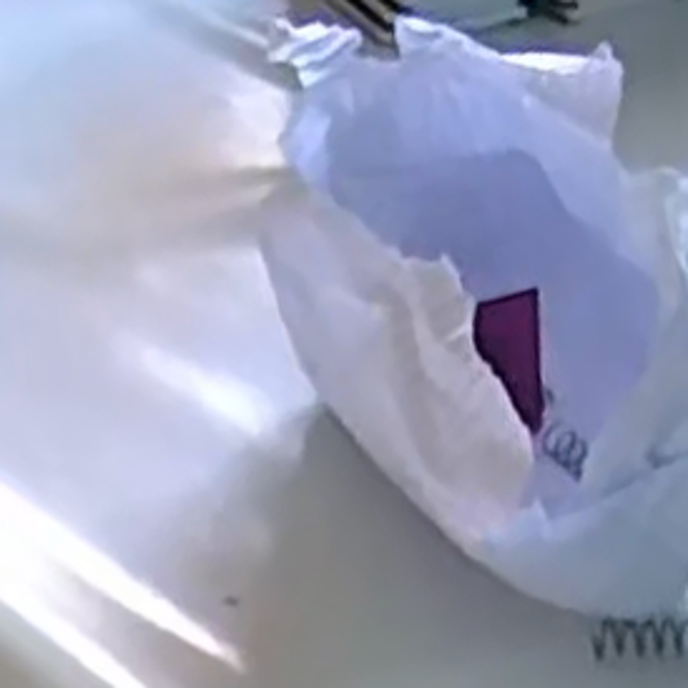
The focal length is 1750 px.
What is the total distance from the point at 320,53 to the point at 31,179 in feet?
0.821

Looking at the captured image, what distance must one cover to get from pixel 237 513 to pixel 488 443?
0.466 ft

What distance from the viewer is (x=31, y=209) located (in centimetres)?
82.1

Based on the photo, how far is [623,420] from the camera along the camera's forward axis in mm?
531

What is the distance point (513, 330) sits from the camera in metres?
0.707

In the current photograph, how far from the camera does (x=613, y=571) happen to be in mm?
554

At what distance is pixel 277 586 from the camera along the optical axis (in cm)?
59.8

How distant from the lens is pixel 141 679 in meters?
0.554

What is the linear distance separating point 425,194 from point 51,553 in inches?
7.87

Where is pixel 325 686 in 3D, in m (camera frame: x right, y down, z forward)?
(-0.006, 0.107, 0.559)

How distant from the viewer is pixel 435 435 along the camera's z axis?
52.9 centimetres

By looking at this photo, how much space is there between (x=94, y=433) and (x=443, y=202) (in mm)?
160

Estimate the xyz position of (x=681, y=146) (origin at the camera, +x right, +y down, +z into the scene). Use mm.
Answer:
(196, -114, 1006)

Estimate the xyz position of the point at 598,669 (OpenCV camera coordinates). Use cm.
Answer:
(8.2, 10.5, 57.2)

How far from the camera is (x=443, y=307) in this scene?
53.6 cm

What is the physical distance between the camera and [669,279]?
520 millimetres
